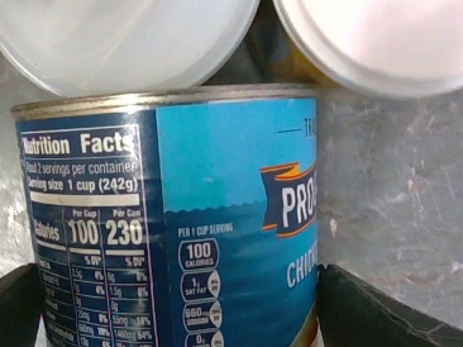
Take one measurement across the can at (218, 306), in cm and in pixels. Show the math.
Actual size: about 7.0 cm
Edges: (45, 322), (315, 298)
Apparent size = sqrt((315 - 45)^2 + (322 - 298)^2) = 271 px
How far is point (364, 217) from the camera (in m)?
0.193
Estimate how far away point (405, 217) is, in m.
0.193
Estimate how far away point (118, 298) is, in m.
0.111
